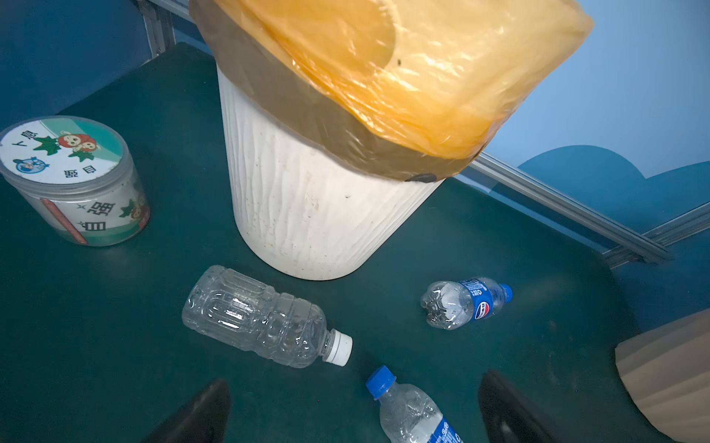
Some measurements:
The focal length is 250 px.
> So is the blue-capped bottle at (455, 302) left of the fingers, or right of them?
Right.
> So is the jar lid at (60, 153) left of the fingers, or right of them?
Left.
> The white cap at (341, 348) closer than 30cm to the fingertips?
yes
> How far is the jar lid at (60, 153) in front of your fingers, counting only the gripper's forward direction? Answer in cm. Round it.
About 15cm along the axis.
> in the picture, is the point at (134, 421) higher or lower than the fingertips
In the picture, the point at (134, 421) appears lower than the fingertips.
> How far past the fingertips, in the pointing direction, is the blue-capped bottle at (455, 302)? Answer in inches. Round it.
Approximately 7in.
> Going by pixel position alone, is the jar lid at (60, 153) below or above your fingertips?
In the photo, the jar lid at (60, 153) is above the fingertips.
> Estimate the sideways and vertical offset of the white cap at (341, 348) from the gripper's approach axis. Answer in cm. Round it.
Go 1cm to the left and 12cm down.
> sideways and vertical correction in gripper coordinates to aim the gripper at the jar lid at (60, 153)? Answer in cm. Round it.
The gripper should go 24cm to the left and 6cm up.
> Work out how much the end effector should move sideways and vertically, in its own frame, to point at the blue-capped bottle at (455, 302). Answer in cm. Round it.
Move 14cm to the right and 13cm down.
